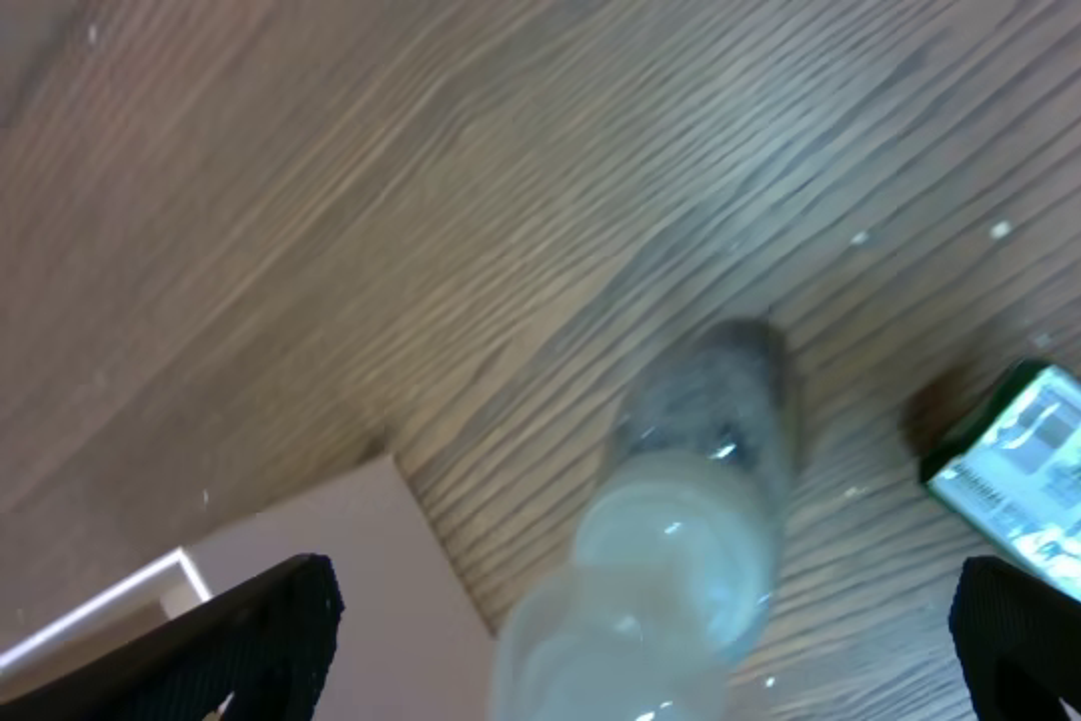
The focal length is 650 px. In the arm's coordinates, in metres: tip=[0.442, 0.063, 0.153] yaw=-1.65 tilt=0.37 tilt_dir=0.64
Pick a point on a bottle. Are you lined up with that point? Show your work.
Bottle: at (629, 633)
Going straight down, the gripper lands at: (660, 545)
Offset right in the image ≈ -0.001 m
Offset up in the image ≈ -0.008 m
Image right, in the arm's axes = (cos(yaw), sin(yaw)) = (cos(-1.65), sin(-1.65)) = (-0.079, -0.997)
Image up, in the arm's axes = (-sin(yaw), cos(yaw)) = (0.997, -0.079)
Move = offset right · image right + offset up · image up = -0.001 · (-0.079, -0.997) + (-0.008) · (0.997, -0.079) = (-0.008, 0.002) m
Target = tip + move = (0.442, 0.063) + (-0.008, 0.002) = (0.434, 0.065) m
Distance to move = √((-0.008)² + 0.002²) = 0.008 m
Lined up (within 0.02 m)? 0.008 < 0.02, so yes
